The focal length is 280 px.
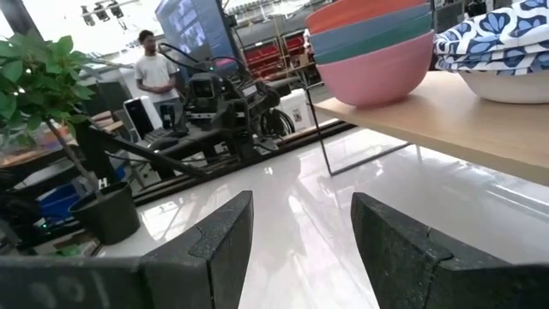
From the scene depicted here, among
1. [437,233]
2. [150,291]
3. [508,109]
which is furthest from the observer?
[508,109]

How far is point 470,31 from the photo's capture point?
0.258 m

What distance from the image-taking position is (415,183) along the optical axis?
46.7 cm

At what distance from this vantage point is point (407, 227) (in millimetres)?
74

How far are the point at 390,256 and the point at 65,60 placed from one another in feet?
2.018

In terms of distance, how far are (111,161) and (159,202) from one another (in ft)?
0.545

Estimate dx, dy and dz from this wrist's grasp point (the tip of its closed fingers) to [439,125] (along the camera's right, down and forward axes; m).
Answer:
(0.150, -0.048, 0.162)

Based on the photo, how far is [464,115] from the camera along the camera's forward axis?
10.84 inches

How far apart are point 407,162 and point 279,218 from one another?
27.6cm

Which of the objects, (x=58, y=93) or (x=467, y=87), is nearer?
(x=467, y=87)

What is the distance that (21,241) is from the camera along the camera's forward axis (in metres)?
0.758

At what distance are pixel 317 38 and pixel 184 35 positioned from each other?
1327 mm

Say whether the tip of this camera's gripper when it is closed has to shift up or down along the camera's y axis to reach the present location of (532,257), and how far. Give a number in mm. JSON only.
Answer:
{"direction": "down", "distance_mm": 84}

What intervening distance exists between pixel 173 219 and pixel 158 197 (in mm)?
195

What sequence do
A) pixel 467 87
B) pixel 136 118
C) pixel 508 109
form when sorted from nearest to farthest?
pixel 508 109 < pixel 467 87 < pixel 136 118

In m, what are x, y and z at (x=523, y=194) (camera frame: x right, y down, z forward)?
(0.327, 0.051, 0.362)

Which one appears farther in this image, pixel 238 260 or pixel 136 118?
pixel 136 118

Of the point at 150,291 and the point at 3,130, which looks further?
the point at 3,130

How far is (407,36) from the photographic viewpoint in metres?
0.328

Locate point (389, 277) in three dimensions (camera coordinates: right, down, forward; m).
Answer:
(0.031, 0.034, 0.076)

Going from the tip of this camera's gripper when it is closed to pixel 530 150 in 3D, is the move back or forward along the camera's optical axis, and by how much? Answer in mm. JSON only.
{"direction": "forward", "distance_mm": 75}

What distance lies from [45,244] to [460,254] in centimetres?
100.5

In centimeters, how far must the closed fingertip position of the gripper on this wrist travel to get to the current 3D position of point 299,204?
41.6

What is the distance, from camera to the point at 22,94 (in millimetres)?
459

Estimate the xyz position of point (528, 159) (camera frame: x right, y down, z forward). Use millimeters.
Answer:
(162, 2, 176)

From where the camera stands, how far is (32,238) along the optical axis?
766 mm

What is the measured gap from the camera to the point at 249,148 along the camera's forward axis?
31.36 inches
